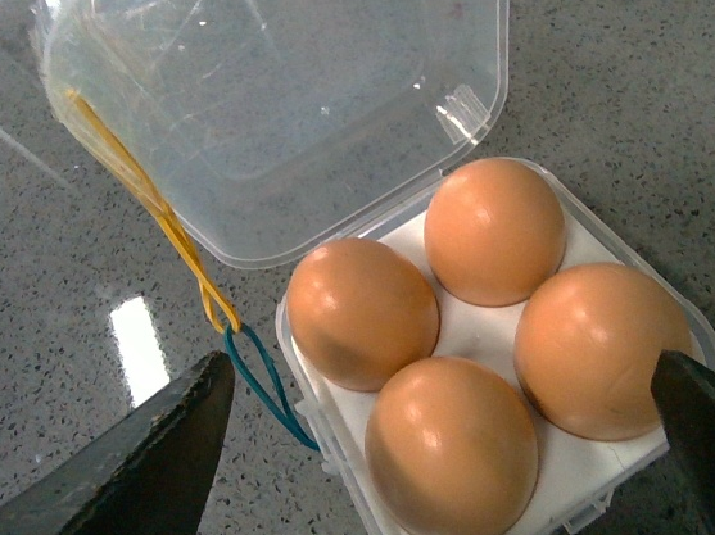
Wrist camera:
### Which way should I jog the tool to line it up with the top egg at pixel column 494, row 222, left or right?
Right

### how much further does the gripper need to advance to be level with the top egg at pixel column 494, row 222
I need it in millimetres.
46 millimetres

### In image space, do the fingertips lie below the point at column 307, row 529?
No

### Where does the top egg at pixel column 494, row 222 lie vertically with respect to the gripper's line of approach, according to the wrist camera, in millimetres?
Up 9 millimetres

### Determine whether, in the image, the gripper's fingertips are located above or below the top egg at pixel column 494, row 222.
Below

